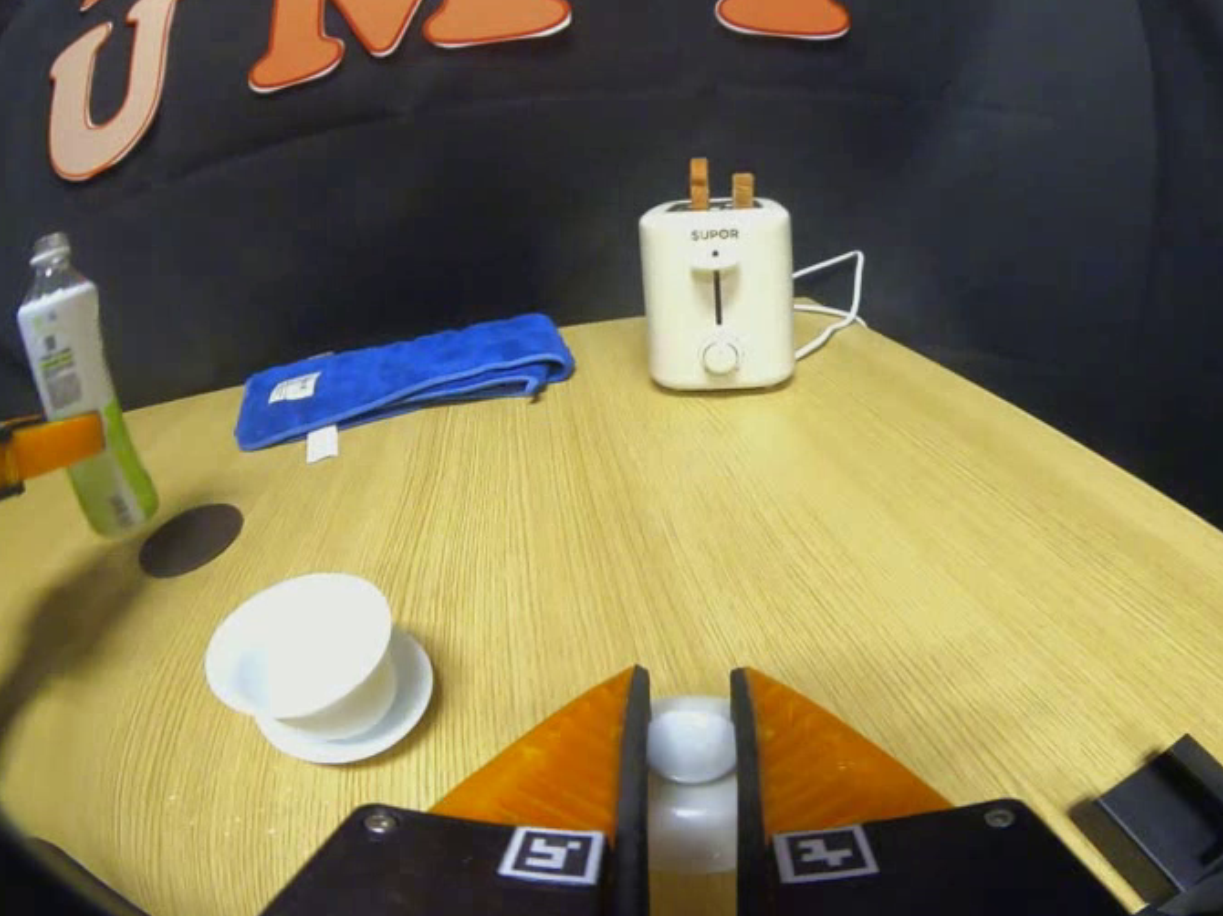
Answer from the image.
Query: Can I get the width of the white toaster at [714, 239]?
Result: 121 mm wide.
